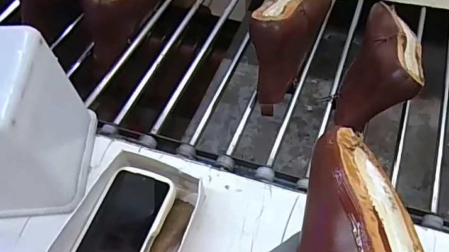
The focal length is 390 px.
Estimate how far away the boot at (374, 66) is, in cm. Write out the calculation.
Edges: (392, 6), (344, 126)
Actual size ≈ 19.7 cm
Apparent size = √((392 − 344)² + (126 − 6)²) = 129 px
Distance from the camera = focal length × actual size ÷ apparent size = 390 × 19.7 ÷ 129 = 59.6 cm
